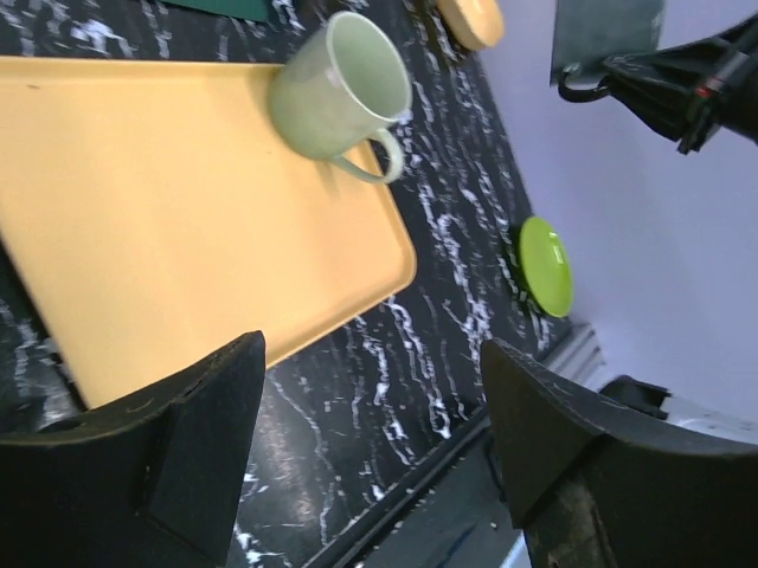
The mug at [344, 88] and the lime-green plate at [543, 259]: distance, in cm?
My estimate is 46.8 cm.
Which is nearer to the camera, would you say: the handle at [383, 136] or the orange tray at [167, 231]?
The orange tray is closer to the camera.
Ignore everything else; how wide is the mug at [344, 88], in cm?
Close to 9.9 cm.
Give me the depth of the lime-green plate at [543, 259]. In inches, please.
Looks like 27.3 in.
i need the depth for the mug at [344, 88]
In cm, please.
Close to 32.4 cm.
